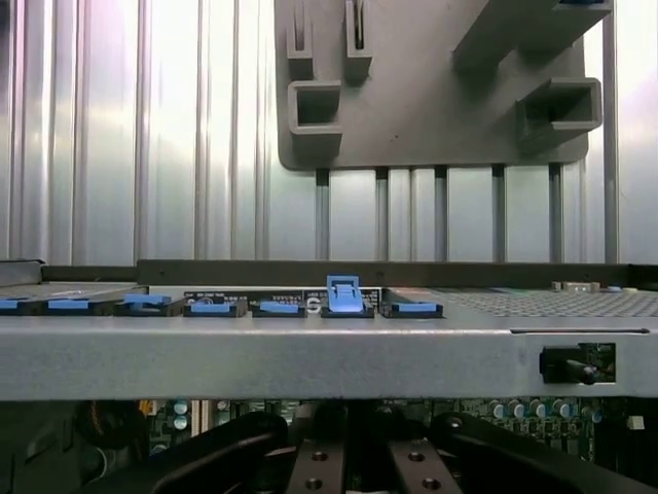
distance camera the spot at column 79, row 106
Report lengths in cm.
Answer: Around 26.5 centimetres.
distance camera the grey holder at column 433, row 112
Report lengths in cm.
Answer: Around 27.0 centimetres.
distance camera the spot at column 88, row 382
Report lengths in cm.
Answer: Around 9.4 centimetres.
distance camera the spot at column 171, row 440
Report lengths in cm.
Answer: Around 24.1 centimetres.
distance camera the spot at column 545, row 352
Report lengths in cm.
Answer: Around 9.9 centimetres.
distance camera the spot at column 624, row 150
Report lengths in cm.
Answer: Around 28.0 centimetres.
